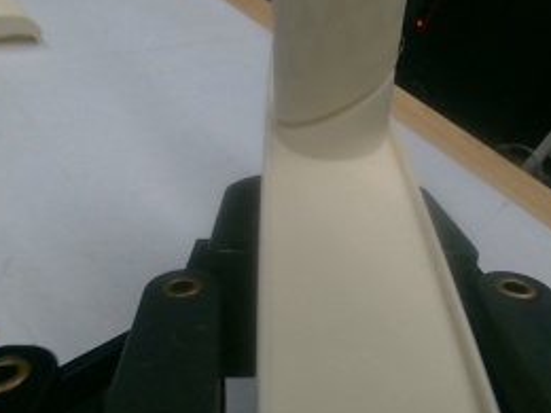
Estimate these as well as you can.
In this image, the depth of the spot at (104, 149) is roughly 24 cm.
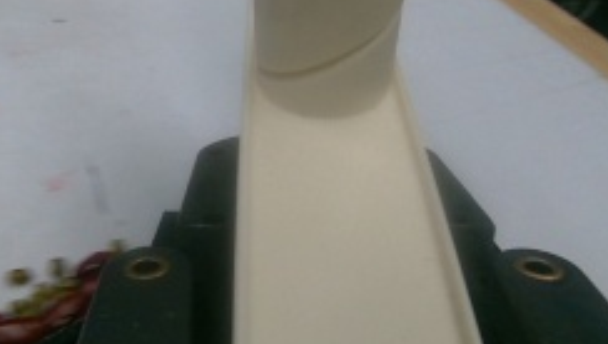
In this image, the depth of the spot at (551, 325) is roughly 6 cm.
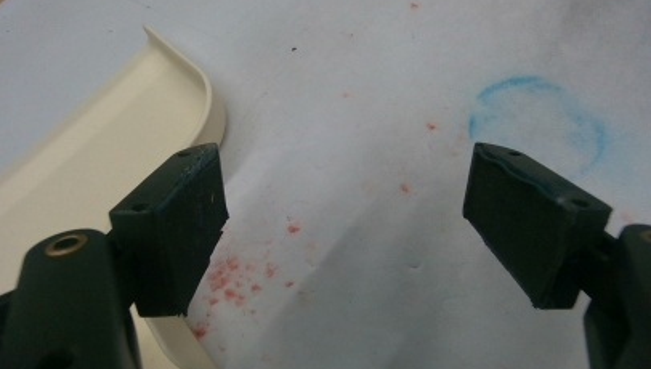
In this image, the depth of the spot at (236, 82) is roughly 18 cm.
